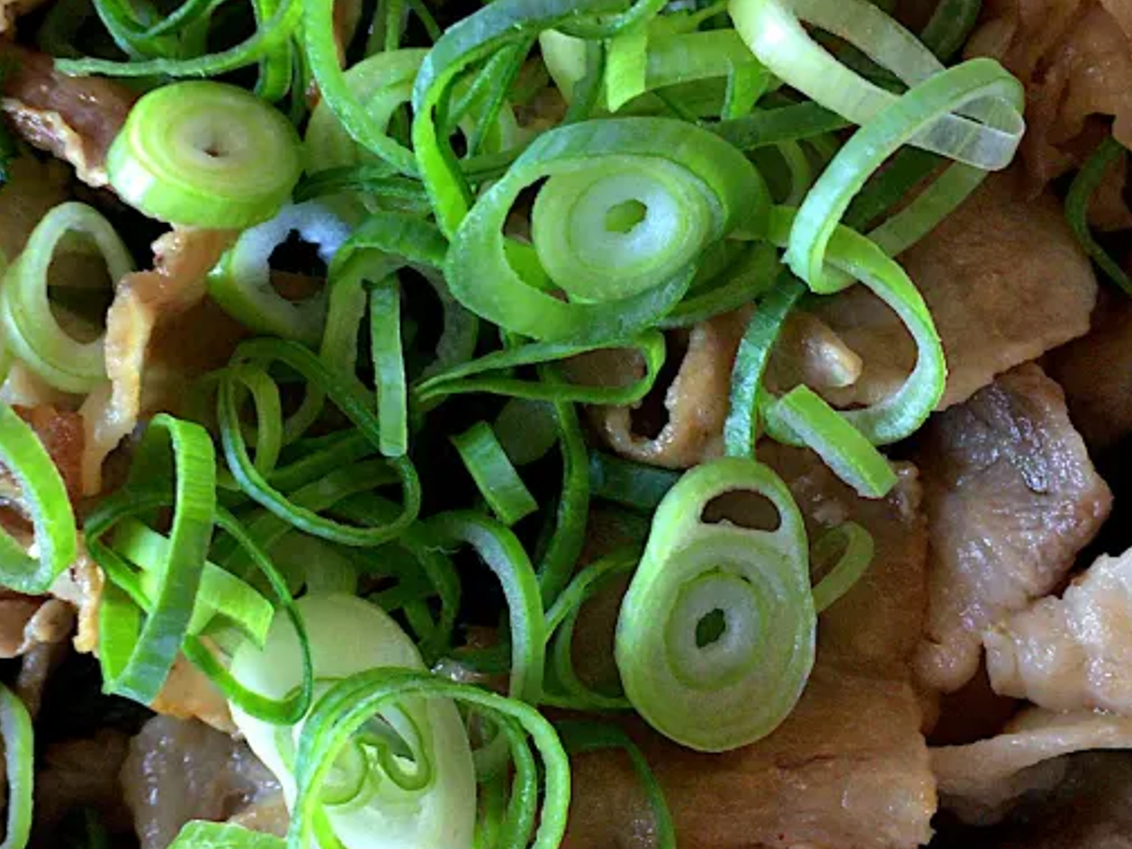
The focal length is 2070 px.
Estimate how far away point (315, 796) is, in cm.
15.0
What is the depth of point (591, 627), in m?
0.164
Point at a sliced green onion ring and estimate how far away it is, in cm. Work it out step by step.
Position in the image: (719, 614)
Edges: (704, 751), (735, 457)
Apparent size = √((735 − 704)² + (751 − 457)²) = 296 px
Real size ≈ 2.2 cm
Distance = focal length × real size ÷ apparent size = 2070 × 2.2 ÷ 296 = 15.4 cm
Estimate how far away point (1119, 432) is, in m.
0.175
